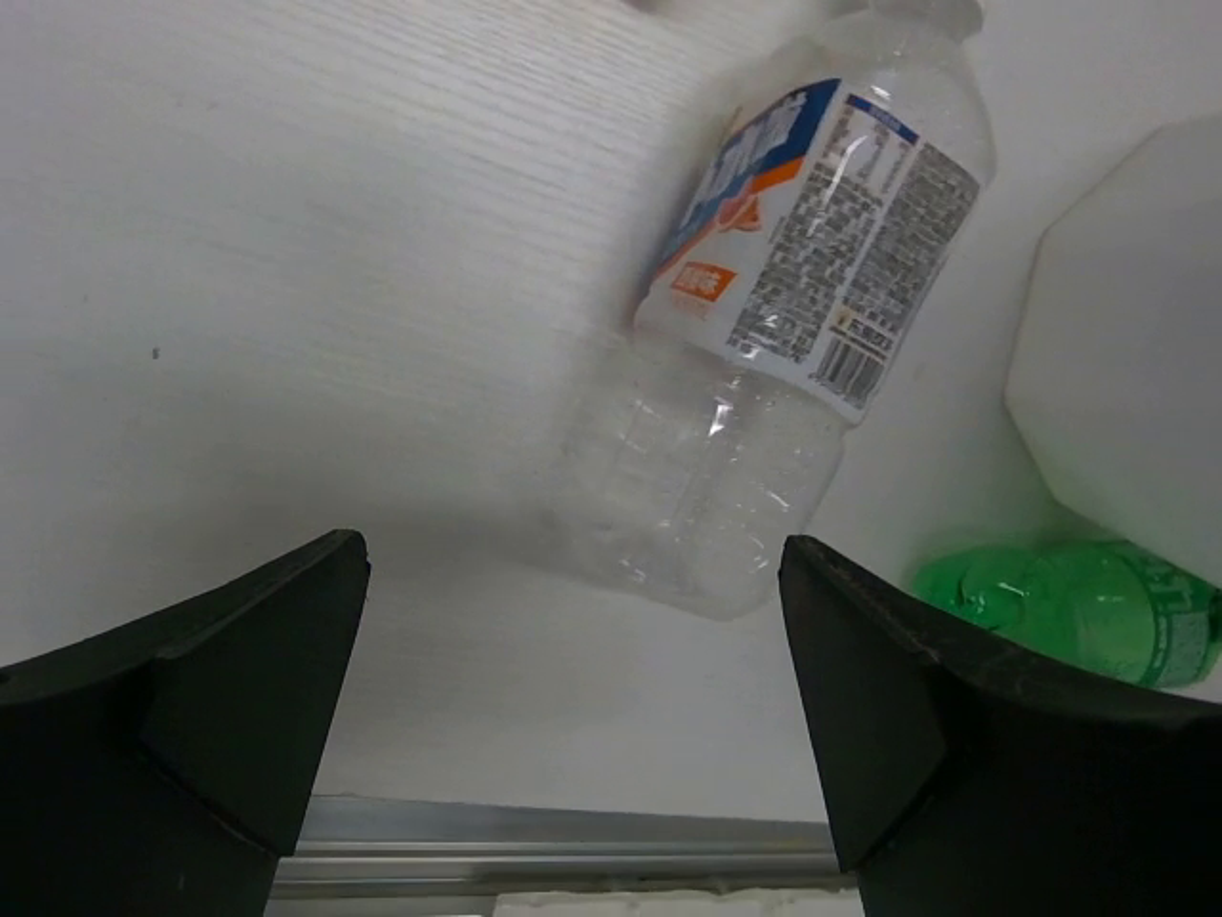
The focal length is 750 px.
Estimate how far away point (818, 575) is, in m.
0.12
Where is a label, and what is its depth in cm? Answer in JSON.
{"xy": [799, 266], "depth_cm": 18.4}
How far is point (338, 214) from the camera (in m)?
0.21
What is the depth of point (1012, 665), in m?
0.08
